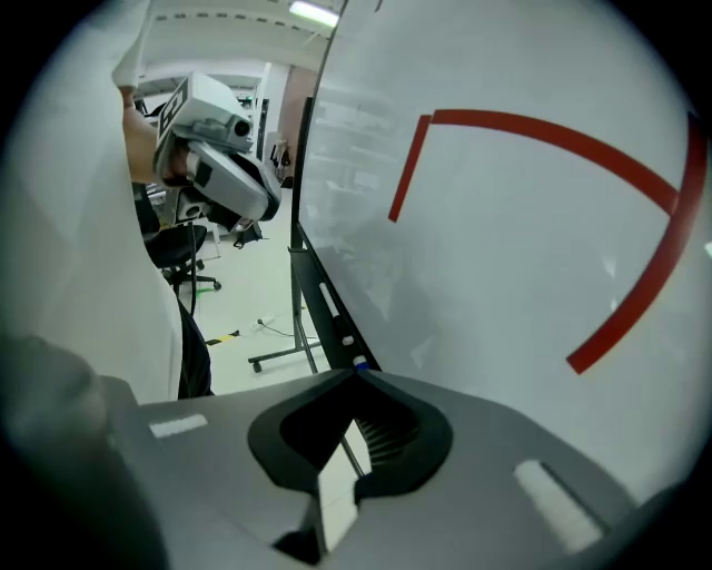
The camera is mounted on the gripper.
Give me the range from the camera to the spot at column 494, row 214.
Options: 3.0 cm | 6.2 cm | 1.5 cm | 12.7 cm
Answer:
6.2 cm
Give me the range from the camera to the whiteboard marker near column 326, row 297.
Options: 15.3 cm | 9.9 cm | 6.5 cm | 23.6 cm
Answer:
23.6 cm
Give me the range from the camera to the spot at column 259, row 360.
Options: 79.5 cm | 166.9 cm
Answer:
79.5 cm
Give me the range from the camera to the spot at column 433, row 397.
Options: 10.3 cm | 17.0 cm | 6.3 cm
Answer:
6.3 cm
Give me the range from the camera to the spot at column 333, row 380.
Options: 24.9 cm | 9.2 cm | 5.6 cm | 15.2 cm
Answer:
9.2 cm
